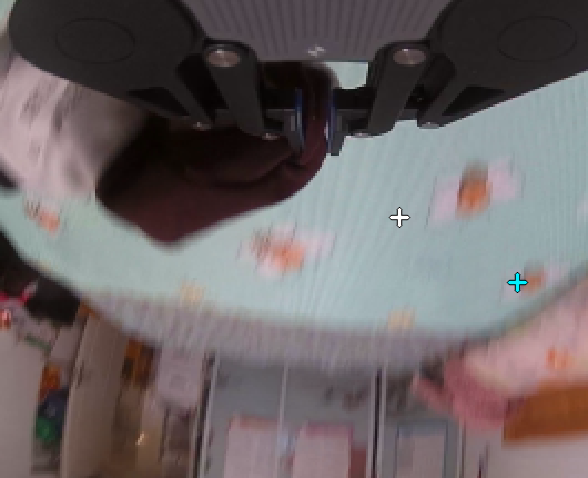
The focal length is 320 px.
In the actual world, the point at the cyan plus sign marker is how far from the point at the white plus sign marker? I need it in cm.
40.4 centimeters
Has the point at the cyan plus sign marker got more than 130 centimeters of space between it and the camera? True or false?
false
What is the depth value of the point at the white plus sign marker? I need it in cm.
44.3 centimeters
